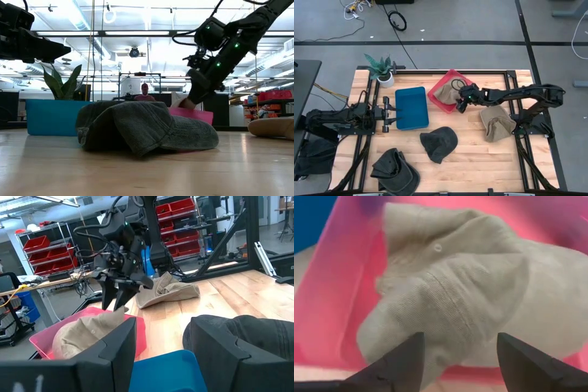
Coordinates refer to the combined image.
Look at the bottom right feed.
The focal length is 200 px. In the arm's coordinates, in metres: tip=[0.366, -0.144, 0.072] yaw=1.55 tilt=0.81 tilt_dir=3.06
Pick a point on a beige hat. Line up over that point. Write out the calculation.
Beige hat: at (482, 287)
Spot straight below the gripper: (460, 346)
Gap right in the image: about 0.012 m
Gap up in the image: about 0.031 m
Image right, in the arm's axes = (cos(yaw), sin(yaw)) = (cos(1.55), sin(1.55)) = (0.021, 1.000)
Image up, in the arm's axes = (-sin(yaw), cos(yaw)) = (-1.000, 0.021)
Move = gap right * image right + gap up * image up = 0.012 * (0.021, 1.000) + 0.031 * (-1.000, 0.021) = (-0.031, 0.013) m
Goal = tip + move = (0.366, -0.144) + (-0.031, 0.013) = (0.335, -0.131) m
Length of the move = sqrt((-0.031)^2 + 0.013^2) = 0.034 m
Already lined up (within 0.02 m)? 0.034 >= 0.02, so no
